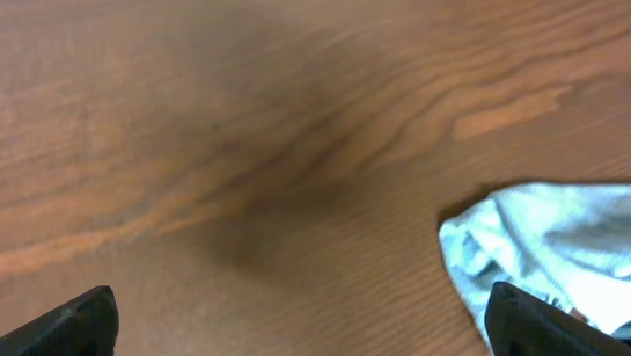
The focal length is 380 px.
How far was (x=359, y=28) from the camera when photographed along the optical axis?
12.37 inches

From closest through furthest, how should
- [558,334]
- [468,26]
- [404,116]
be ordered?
1. [558,334]
2. [404,116]
3. [468,26]

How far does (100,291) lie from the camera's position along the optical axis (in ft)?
0.287

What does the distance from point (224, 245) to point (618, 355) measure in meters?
0.203

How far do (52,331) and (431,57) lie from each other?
31.0 cm

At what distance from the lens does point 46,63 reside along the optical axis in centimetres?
26.7

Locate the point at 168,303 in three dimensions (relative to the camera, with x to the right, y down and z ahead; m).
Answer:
(-0.087, 0.074, 0.218)

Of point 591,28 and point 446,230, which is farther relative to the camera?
point 591,28

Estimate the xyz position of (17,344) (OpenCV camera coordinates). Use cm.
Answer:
(-5.2, 2.9, 6.3)

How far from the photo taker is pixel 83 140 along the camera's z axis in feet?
0.816

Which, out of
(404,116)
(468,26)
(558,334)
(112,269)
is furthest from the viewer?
(468,26)

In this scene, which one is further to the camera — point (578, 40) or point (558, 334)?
point (578, 40)

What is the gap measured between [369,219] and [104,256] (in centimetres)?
16.9

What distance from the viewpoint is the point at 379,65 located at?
302 millimetres

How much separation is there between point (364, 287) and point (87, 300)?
17.9cm

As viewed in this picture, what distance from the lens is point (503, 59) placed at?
320 mm

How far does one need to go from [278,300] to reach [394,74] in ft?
0.630

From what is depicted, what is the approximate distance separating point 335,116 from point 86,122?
0.176m

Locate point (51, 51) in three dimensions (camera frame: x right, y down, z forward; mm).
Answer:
(-199, -95, 271)

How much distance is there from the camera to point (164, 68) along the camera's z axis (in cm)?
27.8

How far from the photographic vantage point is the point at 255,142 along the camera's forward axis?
0.264m

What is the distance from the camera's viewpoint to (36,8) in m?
0.284

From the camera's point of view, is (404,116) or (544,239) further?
(404,116)
